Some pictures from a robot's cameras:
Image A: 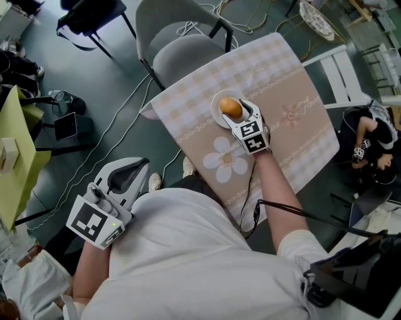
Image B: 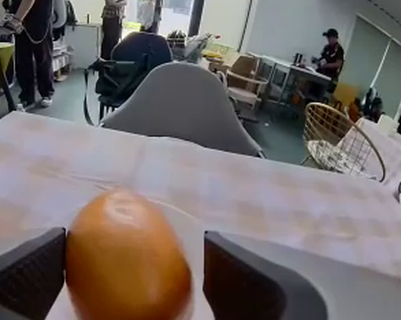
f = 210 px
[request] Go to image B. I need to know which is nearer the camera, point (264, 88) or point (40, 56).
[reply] Point (40, 56).
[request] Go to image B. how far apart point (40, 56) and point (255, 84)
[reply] 9.4 feet.
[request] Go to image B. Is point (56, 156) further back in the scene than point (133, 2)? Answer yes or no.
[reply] No.
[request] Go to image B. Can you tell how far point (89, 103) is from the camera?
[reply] 6.7 feet.
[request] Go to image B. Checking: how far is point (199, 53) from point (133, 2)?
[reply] 5.8 feet.
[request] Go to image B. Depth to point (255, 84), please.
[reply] 10.1 feet.
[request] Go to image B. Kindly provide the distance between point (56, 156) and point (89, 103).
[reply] 7.3 feet.
